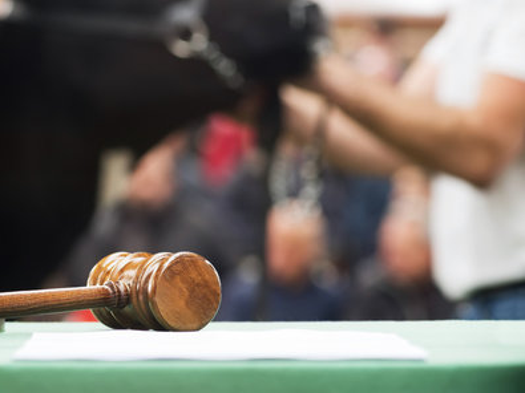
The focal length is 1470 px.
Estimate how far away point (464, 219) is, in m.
1.549
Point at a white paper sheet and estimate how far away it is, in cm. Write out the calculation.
Pixel: (221, 345)
Edge pixels: (21, 349), (424, 353)
Apparent size = sqrt((424 - 21)**2 + (353 - 349)**2) = 403 px
True size ~ 26.8 cm
Distance from the camera = focal length * true size / apparent size = 1470 * 26.8 / 403 = 97.8 cm
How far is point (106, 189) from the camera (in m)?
1.784
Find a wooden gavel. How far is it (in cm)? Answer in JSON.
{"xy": [104, 295], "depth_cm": 106.0}
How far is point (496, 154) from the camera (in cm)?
148.7
